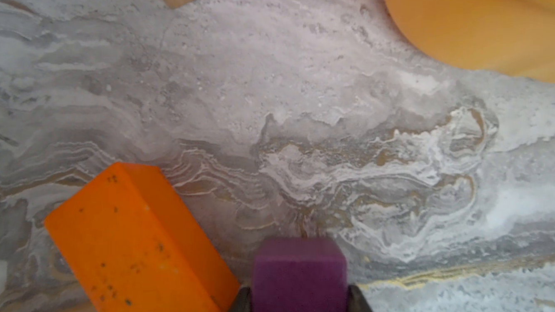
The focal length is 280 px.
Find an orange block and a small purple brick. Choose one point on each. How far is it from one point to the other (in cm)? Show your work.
Orange block: at (159, 284), depth ≈ 8.6 cm
Small purple brick: at (298, 266), depth ≈ 8.7 cm
Difference across the image ≈ 4.3 cm
Depth difference = 8.7 - 8.6 = 0.1 cm
Distance = √(difference across the image² + depth difference²) = √(4.3² + 0.1²) = 4.3 cm
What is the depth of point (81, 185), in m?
0.119
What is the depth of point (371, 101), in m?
0.124
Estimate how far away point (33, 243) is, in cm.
11.6
